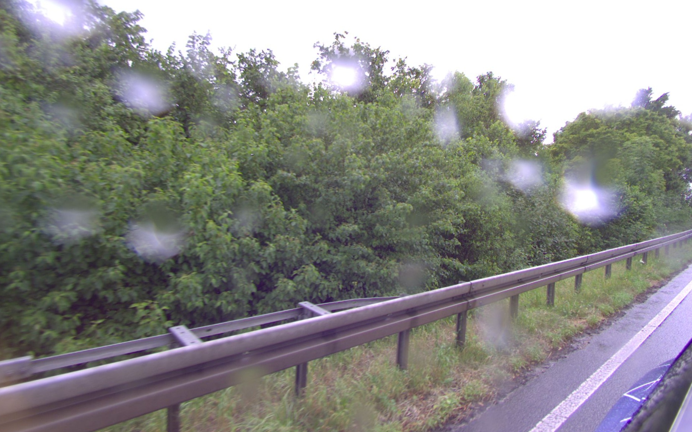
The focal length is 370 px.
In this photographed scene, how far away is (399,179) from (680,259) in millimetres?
10385

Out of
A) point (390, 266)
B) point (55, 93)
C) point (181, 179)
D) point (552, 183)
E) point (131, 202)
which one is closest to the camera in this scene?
point (131, 202)

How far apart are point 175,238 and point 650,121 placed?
31068 mm

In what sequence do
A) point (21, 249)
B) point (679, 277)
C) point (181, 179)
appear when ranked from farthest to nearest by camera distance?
point (679, 277), point (181, 179), point (21, 249)

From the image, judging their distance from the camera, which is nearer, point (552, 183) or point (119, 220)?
point (119, 220)

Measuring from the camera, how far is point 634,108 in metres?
25.7

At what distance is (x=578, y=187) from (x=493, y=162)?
4.58 metres

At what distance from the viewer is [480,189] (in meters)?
7.75

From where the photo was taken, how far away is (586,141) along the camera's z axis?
88.0 feet

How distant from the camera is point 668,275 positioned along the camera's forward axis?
9.07 meters

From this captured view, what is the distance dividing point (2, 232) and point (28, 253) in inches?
9.1

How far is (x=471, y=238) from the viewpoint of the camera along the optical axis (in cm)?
934

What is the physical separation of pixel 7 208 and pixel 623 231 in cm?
1638

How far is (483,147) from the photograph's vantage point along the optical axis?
38.2 ft

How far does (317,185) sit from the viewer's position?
4760 mm

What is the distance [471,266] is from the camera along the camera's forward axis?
7.14 m

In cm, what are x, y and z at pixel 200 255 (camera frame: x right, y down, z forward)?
(-143, 37, 363)

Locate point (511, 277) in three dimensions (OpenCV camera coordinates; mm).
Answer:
(3939, 1410, 9059)

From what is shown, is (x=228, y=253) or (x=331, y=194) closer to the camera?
(x=228, y=253)

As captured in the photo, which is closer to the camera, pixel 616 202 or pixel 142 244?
pixel 142 244

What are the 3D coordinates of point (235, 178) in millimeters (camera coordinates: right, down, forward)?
(-1281, -425, 4297)

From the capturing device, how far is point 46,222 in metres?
3.04

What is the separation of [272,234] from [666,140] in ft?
95.6
